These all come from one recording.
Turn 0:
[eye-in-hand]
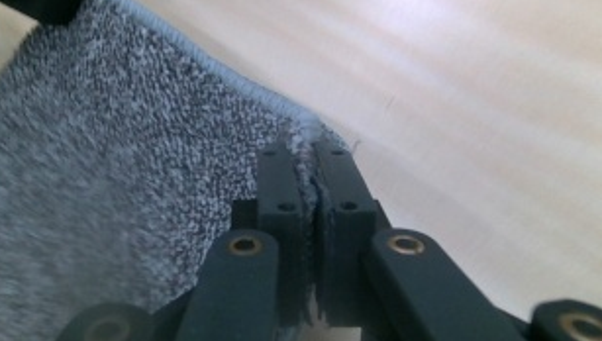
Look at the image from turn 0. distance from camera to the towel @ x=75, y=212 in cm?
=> 11.4 centimetres
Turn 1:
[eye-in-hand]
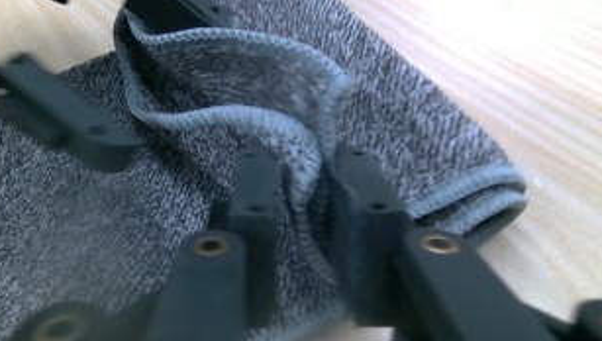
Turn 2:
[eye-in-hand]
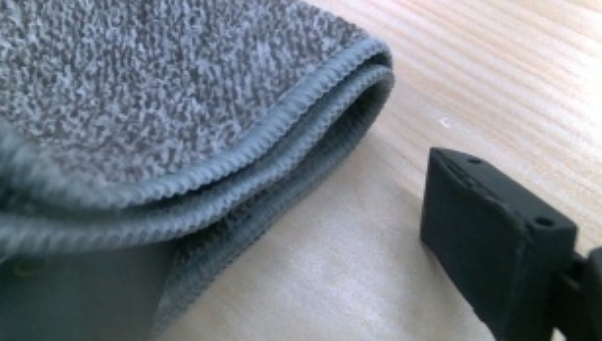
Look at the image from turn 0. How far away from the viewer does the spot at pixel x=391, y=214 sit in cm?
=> 12.9 centimetres
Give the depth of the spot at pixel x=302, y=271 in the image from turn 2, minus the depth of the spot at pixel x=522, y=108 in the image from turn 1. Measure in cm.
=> -5.1 centimetres
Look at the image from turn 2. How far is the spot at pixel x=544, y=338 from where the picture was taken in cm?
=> 7.3 centimetres
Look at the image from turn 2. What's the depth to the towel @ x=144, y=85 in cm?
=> 8.1 centimetres
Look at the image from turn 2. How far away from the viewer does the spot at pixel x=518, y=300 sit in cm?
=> 7.1 centimetres
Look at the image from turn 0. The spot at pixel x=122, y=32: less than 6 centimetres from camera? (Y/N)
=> N
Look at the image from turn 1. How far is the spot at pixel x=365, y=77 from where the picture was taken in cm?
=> 16.1 centimetres
